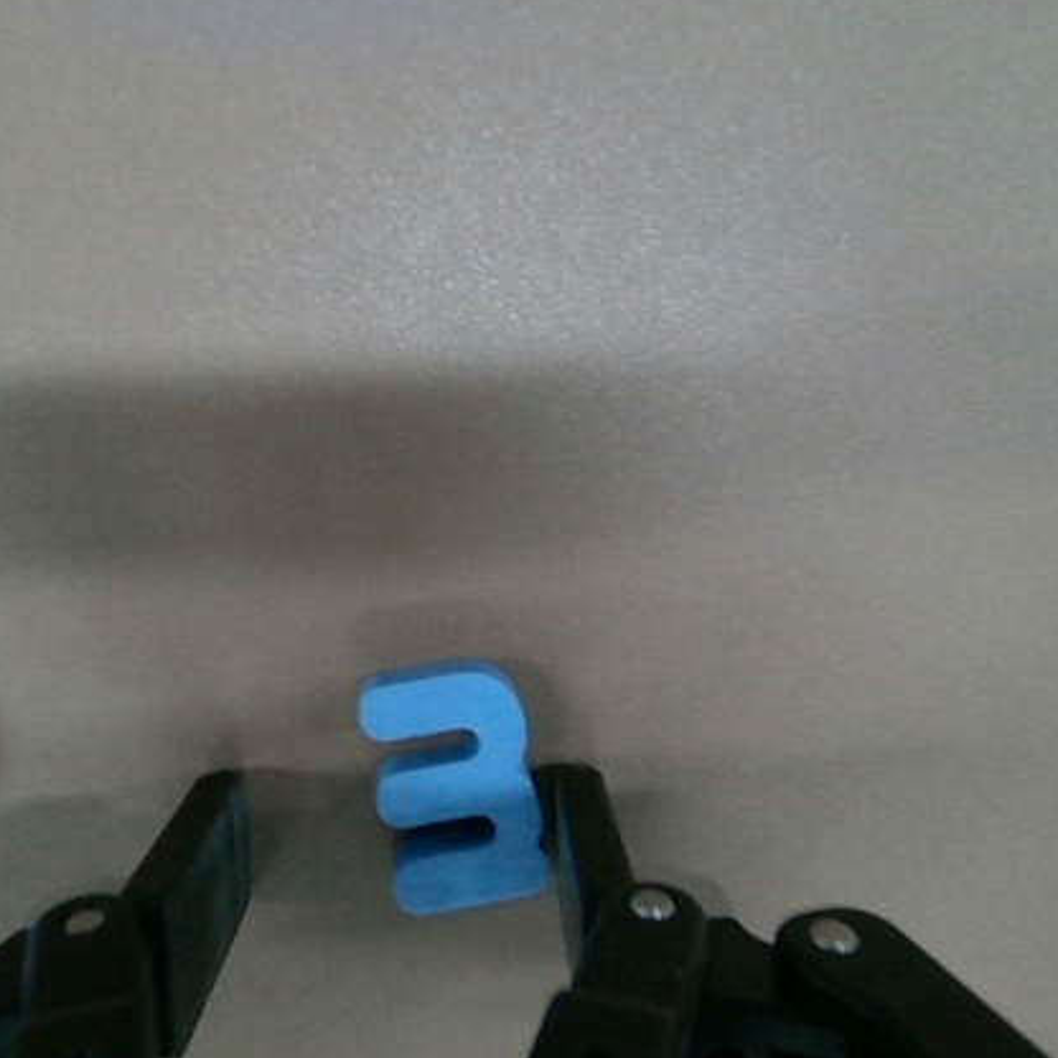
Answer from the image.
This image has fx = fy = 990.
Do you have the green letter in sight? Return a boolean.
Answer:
False
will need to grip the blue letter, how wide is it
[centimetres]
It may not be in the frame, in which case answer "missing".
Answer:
I'd estimate 2.3 centimetres.
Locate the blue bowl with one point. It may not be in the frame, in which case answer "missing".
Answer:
missing
